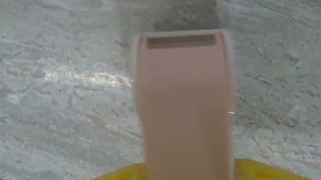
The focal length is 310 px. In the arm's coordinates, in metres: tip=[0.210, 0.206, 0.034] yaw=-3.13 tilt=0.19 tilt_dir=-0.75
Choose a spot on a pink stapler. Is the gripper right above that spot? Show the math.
Pink stapler: at (185, 108)
Going straight down, the gripper lands at: (193, 175)
Error right in the image: about 0.000 m
Error up in the image: about 0.028 m
Image right, in the arm's axes = (cos(yaw), sin(yaw)) = (cos(-3.13), sin(-3.13)) = (-1.000, -0.012)
Image up, in the arm's axes = (-sin(yaw), cos(yaw)) = (0.012, -1.000)
Move = error right * image right + error up * image up = 0.000 * (-1.000, -0.012) + 0.028 * (0.012, -1.000) = (0.000, -0.028) m
New position = tip + move = (0.210, 0.206) + (0.000, -0.028) = (0.210, 0.178) m
Length of the move = sqrt(0.000^2 + (-0.028)^2) = 0.028 m
Lined up (within 0.02 m)? 0.028 >= 0.02, so no
